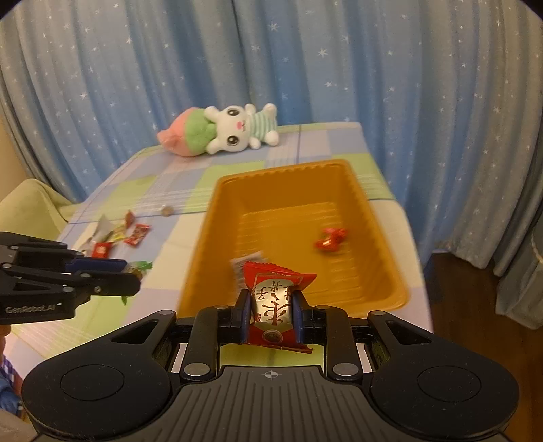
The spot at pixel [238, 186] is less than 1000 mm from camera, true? yes
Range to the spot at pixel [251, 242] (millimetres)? 378
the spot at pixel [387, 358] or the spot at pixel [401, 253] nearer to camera spot at pixel [387, 358]
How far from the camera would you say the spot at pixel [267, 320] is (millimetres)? 127
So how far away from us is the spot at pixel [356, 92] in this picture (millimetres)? 651
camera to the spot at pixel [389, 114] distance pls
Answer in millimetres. 733
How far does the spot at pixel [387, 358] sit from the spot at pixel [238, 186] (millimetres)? 375
